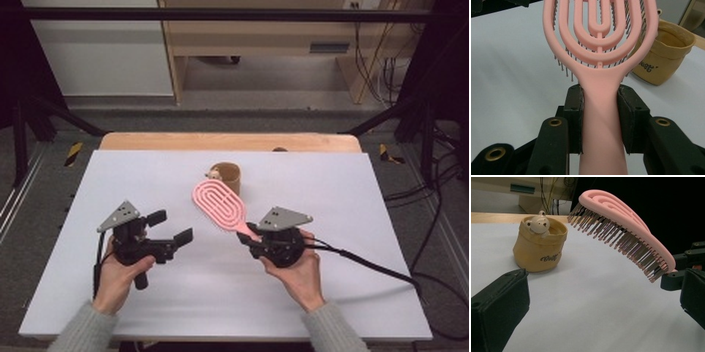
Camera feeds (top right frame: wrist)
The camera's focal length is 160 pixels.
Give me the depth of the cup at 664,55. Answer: around 22.3cm
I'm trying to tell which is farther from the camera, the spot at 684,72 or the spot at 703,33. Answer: the spot at 703,33
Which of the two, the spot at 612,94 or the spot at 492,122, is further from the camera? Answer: the spot at 492,122
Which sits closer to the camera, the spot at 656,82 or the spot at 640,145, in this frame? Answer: the spot at 640,145
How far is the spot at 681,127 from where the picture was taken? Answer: around 22.1cm
